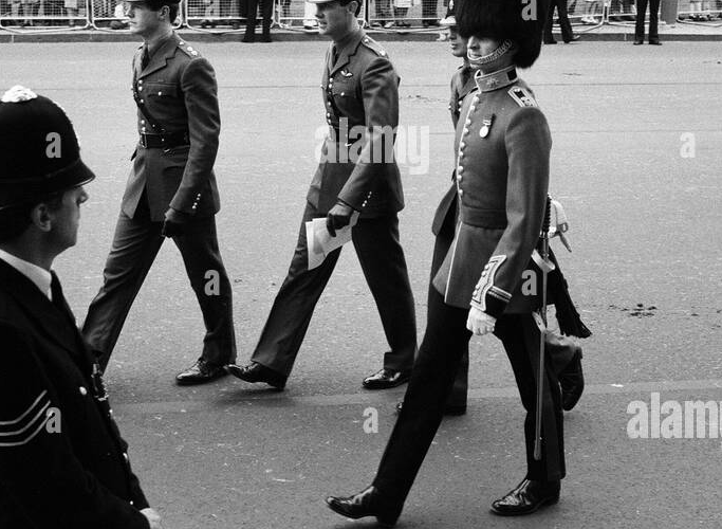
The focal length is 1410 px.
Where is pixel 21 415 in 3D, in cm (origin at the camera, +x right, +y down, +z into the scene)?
(-64, 28, 269)

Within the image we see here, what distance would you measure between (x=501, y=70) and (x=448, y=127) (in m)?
8.32

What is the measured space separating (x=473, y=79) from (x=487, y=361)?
5.27 ft

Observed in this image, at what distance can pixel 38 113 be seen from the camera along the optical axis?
282 cm

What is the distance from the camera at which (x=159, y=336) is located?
6.87 meters

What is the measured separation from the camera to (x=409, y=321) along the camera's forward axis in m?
6.30

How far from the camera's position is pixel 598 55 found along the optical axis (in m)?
20.0

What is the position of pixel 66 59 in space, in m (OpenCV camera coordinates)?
(-3.86, -2.68, 18.44)

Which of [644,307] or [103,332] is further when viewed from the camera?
[644,307]

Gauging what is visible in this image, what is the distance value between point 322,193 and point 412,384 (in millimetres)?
1725

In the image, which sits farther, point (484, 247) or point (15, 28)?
point (15, 28)

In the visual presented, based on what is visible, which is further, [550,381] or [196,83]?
[196,83]

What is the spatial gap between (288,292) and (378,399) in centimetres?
60

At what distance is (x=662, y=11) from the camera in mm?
25373

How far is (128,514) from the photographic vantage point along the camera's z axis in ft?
9.30

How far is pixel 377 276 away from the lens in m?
6.27

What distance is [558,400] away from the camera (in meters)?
5.03

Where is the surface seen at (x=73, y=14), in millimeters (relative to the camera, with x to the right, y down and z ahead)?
(-4567, -3969, 22338)

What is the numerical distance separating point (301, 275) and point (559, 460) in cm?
167

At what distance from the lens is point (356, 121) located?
247 inches

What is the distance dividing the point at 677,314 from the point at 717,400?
51.0 inches

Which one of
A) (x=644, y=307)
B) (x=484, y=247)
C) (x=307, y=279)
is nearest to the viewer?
(x=484, y=247)

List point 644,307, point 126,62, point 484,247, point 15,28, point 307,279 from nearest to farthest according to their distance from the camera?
point 484,247, point 307,279, point 644,307, point 126,62, point 15,28
